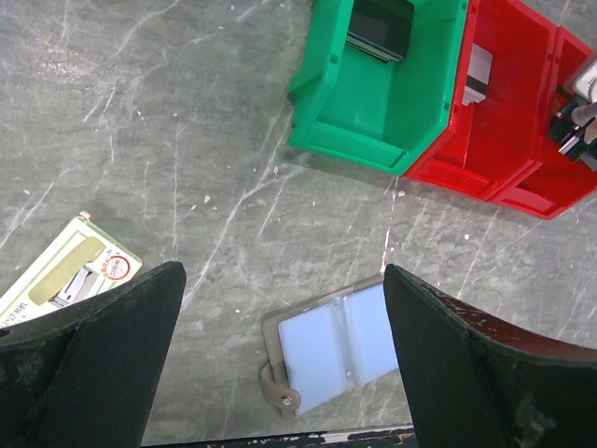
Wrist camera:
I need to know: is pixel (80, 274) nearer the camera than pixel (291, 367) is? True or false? true
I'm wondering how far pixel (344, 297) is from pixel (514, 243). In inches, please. It's about 10.4 inches.
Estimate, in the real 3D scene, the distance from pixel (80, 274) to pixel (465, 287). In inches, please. I'd say 15.8 inches.
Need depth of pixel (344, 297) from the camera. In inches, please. That's 14.3 inches.
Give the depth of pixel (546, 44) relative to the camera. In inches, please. Roughly 14.1 inches from the viewpoint.
